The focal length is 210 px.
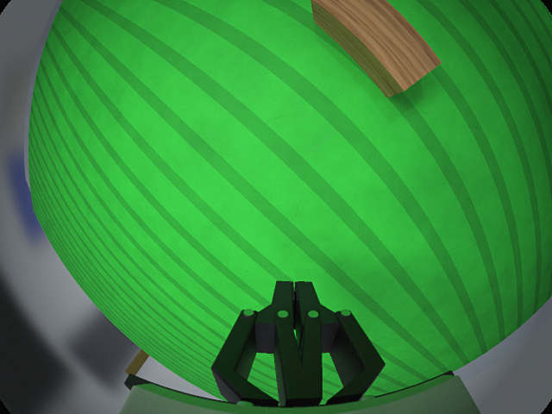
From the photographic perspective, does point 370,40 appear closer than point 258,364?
Yes

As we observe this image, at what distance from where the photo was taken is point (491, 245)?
0.14 meters

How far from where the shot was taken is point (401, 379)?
25.5cm

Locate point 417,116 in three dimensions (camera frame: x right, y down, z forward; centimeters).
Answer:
(10.5, -6.7, 12.1)

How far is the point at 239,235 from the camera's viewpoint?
7.66 inches

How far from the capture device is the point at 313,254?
0.604 feet

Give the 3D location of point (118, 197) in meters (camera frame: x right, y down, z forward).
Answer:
(-0.207, -0.013, 0.221)

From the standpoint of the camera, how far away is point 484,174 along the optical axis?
11.7 centimetres

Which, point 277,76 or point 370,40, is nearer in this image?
point 370,40

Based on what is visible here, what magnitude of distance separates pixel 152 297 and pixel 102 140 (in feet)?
0.86

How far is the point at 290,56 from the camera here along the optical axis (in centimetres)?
12.6

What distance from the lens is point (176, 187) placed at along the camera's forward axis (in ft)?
0.63

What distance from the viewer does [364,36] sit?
0.08 metres

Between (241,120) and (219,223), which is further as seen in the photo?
(219,223)

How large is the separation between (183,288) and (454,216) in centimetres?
32.6

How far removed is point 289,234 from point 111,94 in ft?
0.85

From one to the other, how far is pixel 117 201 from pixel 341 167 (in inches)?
10.72

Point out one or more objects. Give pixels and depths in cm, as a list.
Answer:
- block (377, 41): 8.1 cm
